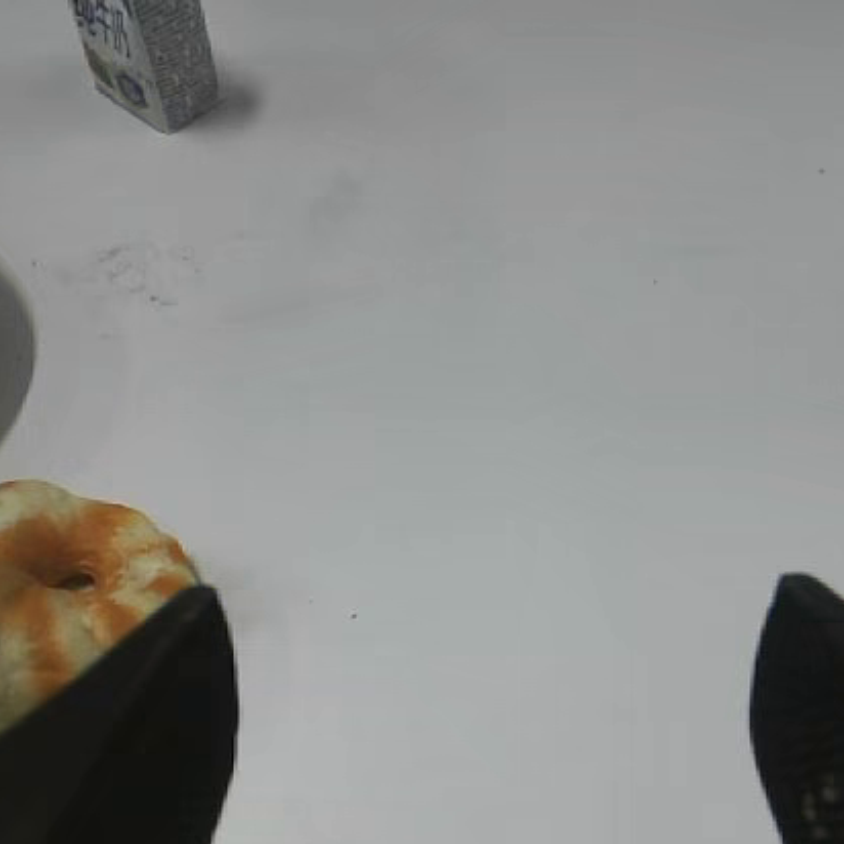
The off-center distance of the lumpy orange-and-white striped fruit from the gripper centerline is 6.0in to the left.
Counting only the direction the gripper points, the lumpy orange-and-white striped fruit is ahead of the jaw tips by 7.2in.
